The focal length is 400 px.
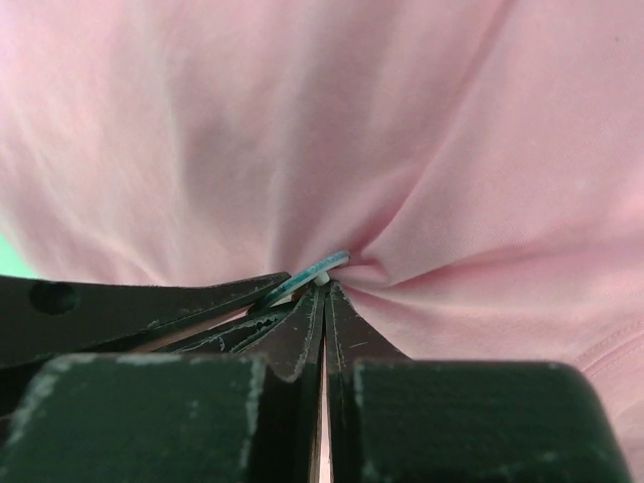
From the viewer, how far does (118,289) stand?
9.1 centimetres

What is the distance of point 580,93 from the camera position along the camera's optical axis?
113mm

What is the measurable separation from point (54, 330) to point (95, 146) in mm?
135

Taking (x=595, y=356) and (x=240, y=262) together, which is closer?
(x=595, y=356)

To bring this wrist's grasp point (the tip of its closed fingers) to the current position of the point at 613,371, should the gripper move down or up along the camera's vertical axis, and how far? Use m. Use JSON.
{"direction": "down", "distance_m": 0.025}

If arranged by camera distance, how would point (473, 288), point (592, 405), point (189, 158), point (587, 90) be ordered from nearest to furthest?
point (592, 405) → point (587, 90) → point (473, 288) → point (189, 158)

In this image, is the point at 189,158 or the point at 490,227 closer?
the point at 490,227

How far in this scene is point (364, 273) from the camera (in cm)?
14.8

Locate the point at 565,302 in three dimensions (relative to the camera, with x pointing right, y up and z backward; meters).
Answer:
(0.078, -0.019, -0.127)

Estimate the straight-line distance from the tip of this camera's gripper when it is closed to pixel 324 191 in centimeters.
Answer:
3.7

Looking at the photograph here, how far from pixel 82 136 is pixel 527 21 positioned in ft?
0.617

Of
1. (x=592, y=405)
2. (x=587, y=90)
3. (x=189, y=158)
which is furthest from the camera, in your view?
(x=189, y=158)

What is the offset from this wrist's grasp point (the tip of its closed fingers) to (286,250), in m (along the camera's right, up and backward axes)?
(-0.015, 0.014, -0.010)

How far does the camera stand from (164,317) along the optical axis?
96 mm

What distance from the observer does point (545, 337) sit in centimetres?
13.5

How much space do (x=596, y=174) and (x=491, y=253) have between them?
0.038 meters

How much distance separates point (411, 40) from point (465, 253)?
75 mm

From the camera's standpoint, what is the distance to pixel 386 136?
0.140m

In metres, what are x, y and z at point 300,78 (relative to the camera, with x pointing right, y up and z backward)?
(-0.010, 0.062, -0.147)

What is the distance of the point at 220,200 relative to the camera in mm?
166

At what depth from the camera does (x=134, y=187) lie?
7.04 inches

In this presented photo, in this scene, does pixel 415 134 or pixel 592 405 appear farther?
pixel 415 134

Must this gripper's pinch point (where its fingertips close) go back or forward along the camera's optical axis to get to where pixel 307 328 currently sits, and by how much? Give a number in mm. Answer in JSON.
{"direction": "back", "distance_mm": 53}

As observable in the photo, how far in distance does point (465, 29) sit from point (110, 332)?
0.135m

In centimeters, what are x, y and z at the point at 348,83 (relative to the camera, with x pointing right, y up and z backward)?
(0.8, 5.8, -14.2)

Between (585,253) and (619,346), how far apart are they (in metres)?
0.033

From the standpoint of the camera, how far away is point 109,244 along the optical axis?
0.619 feet
